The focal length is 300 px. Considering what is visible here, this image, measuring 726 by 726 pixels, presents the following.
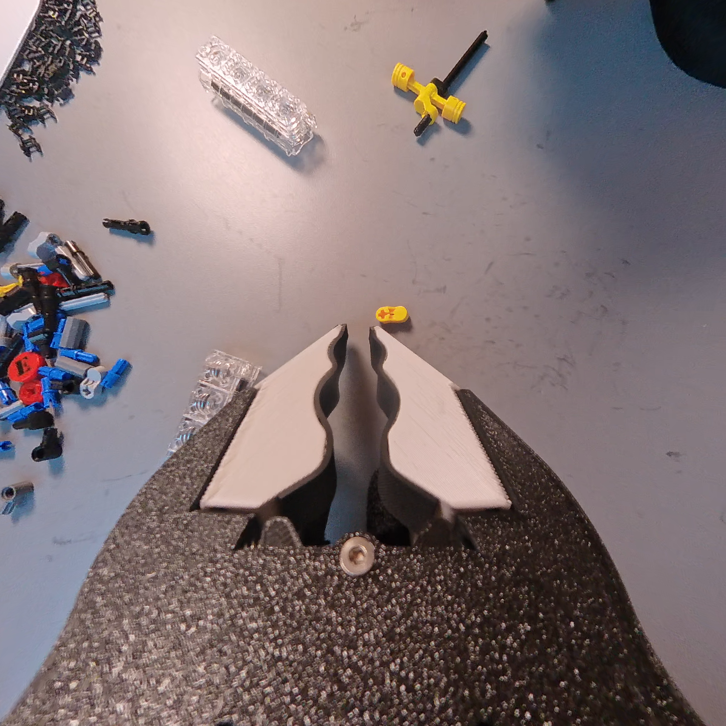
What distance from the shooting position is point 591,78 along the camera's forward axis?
0.571 ft

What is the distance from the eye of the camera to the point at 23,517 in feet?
0.494

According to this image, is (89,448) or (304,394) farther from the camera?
(89,448)

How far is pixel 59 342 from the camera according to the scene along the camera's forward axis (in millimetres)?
156

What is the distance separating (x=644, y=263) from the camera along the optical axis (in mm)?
161

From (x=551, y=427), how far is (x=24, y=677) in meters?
0.277

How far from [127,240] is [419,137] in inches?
6.78

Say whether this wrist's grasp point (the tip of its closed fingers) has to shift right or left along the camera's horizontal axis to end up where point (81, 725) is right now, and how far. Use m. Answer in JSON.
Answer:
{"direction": "left", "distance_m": 0.034}

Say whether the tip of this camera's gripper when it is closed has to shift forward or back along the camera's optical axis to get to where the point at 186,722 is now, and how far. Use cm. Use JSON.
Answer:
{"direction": "back", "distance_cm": 11.6}

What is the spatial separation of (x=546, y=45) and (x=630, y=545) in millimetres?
274

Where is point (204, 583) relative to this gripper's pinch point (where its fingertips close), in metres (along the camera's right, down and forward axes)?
(-0.025, 0.050, -0.104)

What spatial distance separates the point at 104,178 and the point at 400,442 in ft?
0.722

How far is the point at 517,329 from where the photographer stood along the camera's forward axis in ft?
0.521

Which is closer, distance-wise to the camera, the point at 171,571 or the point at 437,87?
the point at 171,571

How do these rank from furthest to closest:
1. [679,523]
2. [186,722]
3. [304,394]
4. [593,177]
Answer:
1. [593,177]
2. [679,523]
3. [304,394]
4. [186,722]

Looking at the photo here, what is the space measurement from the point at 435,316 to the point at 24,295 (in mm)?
215

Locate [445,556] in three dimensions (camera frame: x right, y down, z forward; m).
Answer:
(0.014, 0.033, 0.052)

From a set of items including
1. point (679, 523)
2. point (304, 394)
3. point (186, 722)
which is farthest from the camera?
point (679, 523)

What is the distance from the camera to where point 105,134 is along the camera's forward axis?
17.5 centimetres

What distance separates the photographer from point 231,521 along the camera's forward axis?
0.061 meters

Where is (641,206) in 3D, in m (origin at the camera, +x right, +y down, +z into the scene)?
(0.151, -0.085, 0.165)

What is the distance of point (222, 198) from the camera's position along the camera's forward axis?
0.170 m

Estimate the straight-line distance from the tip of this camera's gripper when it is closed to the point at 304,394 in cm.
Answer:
6.6

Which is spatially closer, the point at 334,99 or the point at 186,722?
the point at 186,722

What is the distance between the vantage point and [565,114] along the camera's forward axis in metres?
0.172

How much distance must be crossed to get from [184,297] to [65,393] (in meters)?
0.073

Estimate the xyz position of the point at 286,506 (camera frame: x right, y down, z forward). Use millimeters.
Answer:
(-16, 31, 65)
